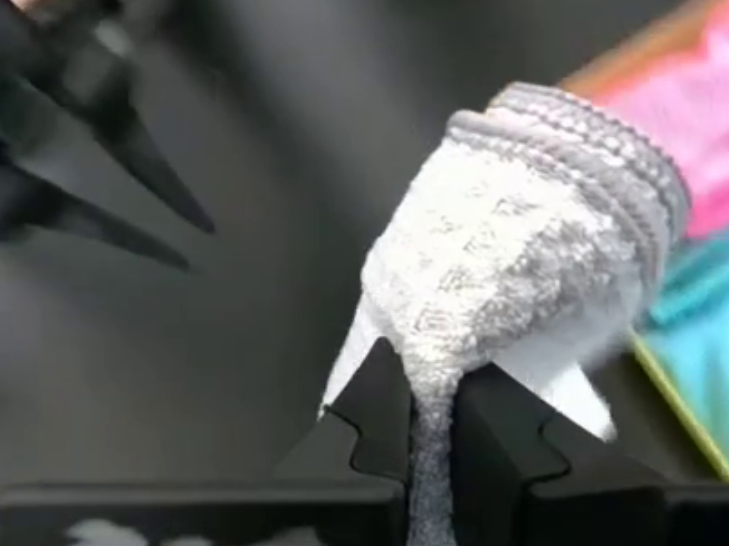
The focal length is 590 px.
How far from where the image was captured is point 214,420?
1.210ft

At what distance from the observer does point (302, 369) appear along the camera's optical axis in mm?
359

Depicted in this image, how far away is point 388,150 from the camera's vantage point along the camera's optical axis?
386mm

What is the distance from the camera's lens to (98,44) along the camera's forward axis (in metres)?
0.233

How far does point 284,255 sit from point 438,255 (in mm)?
297

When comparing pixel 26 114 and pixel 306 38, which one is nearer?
pixel 26 114

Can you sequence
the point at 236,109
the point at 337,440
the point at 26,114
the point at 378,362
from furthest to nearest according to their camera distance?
1. the point at 236,109
2. the point at 26,114
3. the point at 378,362
4. the point at 337,440

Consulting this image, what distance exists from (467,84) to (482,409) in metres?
0.341

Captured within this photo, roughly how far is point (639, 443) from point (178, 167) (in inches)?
14.06

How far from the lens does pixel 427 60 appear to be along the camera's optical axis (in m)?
0.398

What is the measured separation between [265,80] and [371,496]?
0.444 meters

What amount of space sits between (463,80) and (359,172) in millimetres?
91

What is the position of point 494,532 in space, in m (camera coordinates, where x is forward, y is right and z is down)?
(0.068, 0.015, 0.030)

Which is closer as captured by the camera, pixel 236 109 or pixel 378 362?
pixel 378 362

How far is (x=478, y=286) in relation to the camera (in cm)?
9.4

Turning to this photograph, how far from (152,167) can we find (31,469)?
28.0 centimetres

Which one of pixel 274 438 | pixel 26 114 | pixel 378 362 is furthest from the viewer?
pixel 274 438

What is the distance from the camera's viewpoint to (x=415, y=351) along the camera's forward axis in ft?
0.304

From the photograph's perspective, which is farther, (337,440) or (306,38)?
(306,38)

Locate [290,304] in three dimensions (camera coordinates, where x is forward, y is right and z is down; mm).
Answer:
(376, -47, 20)

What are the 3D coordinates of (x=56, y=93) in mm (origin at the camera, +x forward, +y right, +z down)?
(225, -120, -70)

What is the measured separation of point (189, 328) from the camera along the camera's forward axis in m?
0.396

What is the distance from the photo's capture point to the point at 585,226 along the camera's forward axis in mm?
98
